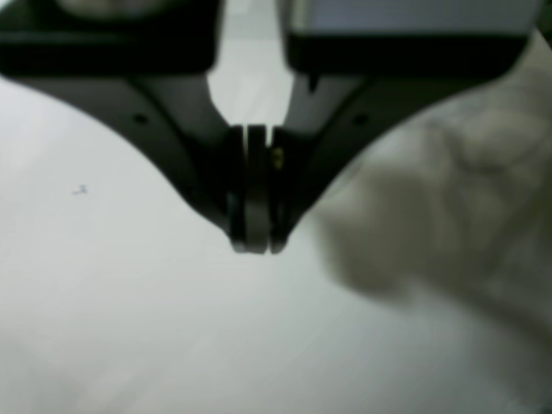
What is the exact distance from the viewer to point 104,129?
157 millimetres

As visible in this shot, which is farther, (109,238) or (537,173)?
(537,173)

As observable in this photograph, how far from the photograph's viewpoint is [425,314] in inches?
8.30

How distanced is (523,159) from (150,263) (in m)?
0.25

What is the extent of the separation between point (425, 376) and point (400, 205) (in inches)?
4.53

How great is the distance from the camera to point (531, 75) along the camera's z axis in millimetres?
217

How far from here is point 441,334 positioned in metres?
0.21

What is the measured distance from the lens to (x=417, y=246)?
0.21 meters

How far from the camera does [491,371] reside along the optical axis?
0.23 m

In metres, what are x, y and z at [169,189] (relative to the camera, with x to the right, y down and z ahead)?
(-0.059, -0.010, 0.166)

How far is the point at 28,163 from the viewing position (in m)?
0.15

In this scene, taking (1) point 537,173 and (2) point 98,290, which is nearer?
(2) point 98,290

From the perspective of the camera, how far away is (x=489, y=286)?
22.1 centimetres

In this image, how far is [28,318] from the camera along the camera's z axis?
0.15 m

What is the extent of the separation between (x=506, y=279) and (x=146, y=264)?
234 millimetres

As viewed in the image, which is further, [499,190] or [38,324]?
[499,190]

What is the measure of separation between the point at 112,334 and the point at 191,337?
0.140 ft

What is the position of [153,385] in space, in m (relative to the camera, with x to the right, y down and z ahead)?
(-0.069, 0.101, 0.171)

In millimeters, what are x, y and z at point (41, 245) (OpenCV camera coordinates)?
(-122, 20, 153)

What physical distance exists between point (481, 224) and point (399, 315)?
0.08 meters

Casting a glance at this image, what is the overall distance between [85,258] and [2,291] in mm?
43
